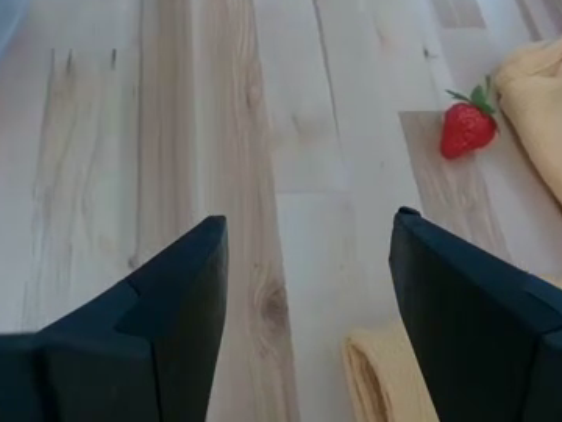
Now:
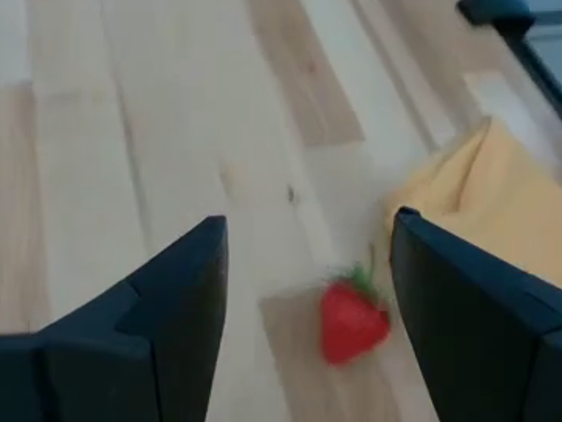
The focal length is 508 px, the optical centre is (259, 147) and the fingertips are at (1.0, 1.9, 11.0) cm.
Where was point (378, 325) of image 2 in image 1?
[486, 130]
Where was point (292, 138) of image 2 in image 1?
[430, 18]
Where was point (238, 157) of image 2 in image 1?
[390, 24]
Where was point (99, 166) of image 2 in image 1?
[293, 11]
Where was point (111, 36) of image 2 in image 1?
out of view
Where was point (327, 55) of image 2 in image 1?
out of view
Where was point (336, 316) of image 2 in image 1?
[455, 119]
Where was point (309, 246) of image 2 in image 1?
[436, 87]
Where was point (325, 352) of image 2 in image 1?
[442, 150]
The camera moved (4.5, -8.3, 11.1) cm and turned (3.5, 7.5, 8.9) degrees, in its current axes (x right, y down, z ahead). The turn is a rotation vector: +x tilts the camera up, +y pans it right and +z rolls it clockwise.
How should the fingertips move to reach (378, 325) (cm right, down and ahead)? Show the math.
Match in image 1: (486, 130)
Lens distortion: small
With the camera's turn undone = (486, 130) rotated by (-3.5, -7.5, -8.9) degrees = (407, 133)
Parallax in y = 133 − 325 = -192 px
Pixels from centre = 133 − 147 = -14 px
Depth = (focal length × move down − pixels from centre × move ahead) / parallax = (508 × (-8.3) − (-14) × 11.1) / (-192) = (-4216.4 − (-155.4)) / (-192) = -4061 / (-192) = 21.2 cm
Right of the camera = (x − centre x) × depth / focal length = (378 − 259) × 21.2 / 508 = 5.0 cm
Down from the camera = (y − centre y) × depth / focal length = (325 − 147) × 21.2 / 508 = 7.4 cm
Offset = (right, down, depth) − fingertips = (5.0, 7.4, 21.2) − (1.0, 1.9, 11.0) = (4.0, 5.5, 10.2) cm
Between the fingers? no
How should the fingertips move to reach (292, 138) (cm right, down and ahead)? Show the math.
Match in image 1: (430, 18)
Lens distortion: small
With the camera's turn undone = (430, 18) rotated by (-3.5, -7.5, -8.9) degrees = (339, 35)
Parallax in y = 35 − 138 = -103 px
Pixels from centre = 35 − 147 = -112 px
Depth = (focal length × move down − pixels from centre × move ahead) / parallax = (508 × (-8.3) − (-112) × 11.1) / (-103) = (-4216.4 − (-1243.2)) / (-103) = -2973.2 / (-103) = 28.9 cm
Right of the camera = (x − centre x) × depth / focal length = (292 − 259) × 28.9 / 508 = 1.9 cm
Down from the camera = (y − centre y) × depth / focal length = (138 − 147) × 28.9 / 508 = -0.5 cm
Offset = (right, down, depth) − fingertips = (1.9, -0.5, 28.9) − (1.0, 1.9, 11.0) = (0.9, -2.4, 17.9) cm
Between the fingers? no
